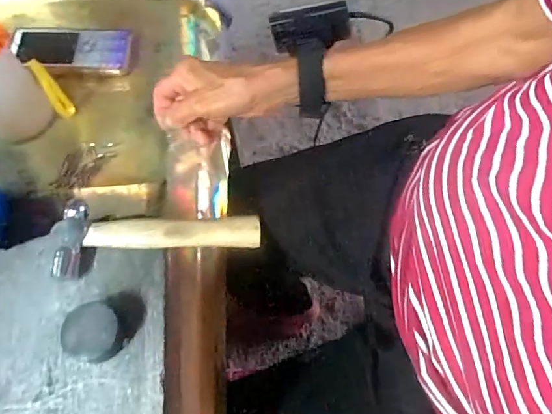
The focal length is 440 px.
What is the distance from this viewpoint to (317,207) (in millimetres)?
508

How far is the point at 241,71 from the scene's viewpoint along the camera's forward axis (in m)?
0.365

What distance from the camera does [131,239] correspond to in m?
0.337

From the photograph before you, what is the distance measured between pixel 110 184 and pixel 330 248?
0.786ft

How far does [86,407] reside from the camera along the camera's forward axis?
302 millimetres

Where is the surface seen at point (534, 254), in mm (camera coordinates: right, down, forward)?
(133, 24, 222)

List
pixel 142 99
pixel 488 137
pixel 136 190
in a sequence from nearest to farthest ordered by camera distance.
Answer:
pixel 488 137
pixel 136 190
pixel 142 99

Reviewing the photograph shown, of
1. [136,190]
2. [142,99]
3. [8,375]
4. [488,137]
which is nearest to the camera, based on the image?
[488,137]

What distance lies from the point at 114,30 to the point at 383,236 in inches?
14.72

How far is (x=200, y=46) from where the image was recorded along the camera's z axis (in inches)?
20.26

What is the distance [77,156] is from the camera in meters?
0.444

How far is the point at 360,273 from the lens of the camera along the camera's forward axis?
483 millimetres

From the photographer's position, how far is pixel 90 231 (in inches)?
13.26

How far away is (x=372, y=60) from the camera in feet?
1.173

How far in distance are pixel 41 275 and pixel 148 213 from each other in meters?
0.113

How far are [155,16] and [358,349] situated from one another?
432 millimetres

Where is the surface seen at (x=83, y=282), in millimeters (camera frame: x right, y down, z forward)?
(-142, 55, 335)

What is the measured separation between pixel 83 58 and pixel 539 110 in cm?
43.0

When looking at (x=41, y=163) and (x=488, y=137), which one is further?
(x=41, y=163)

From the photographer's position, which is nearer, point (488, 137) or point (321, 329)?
point (488, 137)

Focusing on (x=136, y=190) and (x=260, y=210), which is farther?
(x=260, y=210)

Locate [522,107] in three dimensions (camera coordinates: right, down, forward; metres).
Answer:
(0.137, -0.055, 0.238)

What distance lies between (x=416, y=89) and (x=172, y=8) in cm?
31.5
